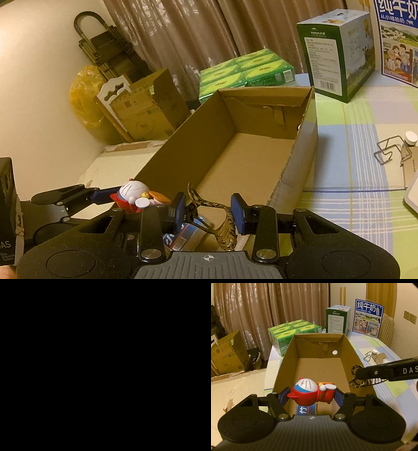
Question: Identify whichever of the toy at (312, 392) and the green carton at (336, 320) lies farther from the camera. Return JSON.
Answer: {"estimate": "green carton"}

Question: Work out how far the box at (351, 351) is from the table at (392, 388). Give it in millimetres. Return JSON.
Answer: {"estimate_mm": 256}

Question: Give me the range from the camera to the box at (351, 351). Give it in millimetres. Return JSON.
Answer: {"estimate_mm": 302}

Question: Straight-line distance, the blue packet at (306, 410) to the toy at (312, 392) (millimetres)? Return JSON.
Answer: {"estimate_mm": 143}

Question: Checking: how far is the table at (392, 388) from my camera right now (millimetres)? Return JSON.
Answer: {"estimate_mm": 298}

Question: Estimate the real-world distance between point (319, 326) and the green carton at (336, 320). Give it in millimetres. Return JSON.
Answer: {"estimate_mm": 108}

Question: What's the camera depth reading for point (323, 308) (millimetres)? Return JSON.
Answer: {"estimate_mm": 1331}

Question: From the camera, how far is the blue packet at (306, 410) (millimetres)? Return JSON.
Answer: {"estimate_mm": 242}

